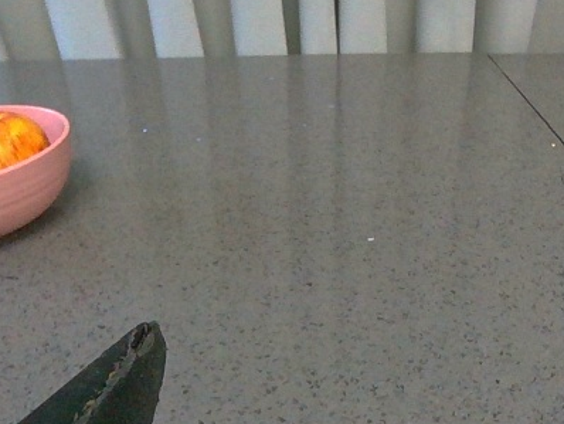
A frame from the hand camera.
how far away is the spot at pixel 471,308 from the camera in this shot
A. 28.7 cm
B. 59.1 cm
A.
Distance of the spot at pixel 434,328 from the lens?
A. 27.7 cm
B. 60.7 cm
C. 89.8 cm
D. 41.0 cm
A.
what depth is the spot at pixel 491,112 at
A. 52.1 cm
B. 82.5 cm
A.
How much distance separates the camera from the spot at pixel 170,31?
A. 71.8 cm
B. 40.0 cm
A.
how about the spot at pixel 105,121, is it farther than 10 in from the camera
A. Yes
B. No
A.
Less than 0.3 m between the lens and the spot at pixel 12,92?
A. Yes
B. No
B.
